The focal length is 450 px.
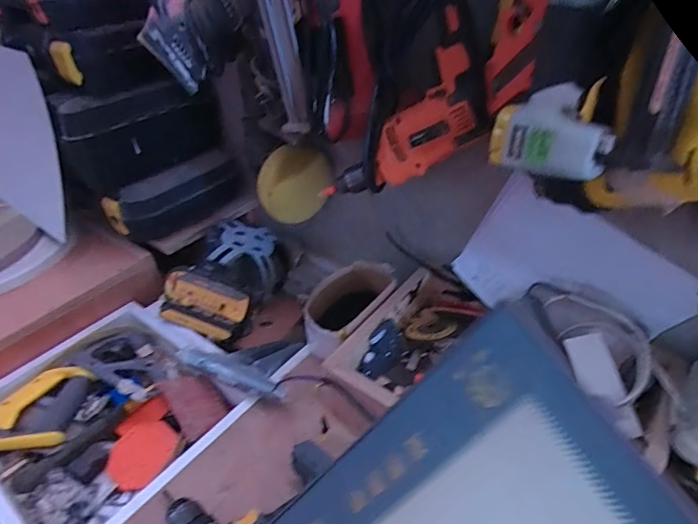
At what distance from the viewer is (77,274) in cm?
88.1

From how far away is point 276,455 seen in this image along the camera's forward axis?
2.035ft

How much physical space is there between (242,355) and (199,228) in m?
0.315

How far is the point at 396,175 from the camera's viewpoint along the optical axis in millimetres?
630

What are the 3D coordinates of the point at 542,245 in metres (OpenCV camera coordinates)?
(0.285, -0.024, 0.668)

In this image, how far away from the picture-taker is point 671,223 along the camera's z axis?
54.9 centimetres

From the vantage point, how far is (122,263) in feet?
2.907

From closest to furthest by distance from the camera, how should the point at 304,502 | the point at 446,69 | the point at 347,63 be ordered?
the point at 304,502, the point at 446,69, the point at 347,63

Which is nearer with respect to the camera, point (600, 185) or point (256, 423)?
point (600, 185)

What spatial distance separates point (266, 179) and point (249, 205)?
0.262m

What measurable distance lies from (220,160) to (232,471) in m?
0.651

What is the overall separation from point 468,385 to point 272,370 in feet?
1.743

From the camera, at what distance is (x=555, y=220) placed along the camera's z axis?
0.631 meters

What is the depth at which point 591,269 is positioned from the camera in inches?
25.40

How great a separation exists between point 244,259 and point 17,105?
504 millimetres

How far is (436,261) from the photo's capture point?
79.6 centimetres

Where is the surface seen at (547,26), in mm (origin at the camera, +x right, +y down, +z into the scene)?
(192, -228, 437)

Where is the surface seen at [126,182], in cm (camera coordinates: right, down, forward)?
(-46.4, -16.6, 94.0)

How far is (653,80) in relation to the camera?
380mm

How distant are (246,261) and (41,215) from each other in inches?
24.14

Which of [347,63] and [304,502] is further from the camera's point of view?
[347,63]

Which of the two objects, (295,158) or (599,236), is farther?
(295,158)

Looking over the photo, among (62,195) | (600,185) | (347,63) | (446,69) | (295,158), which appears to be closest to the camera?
(600,185)
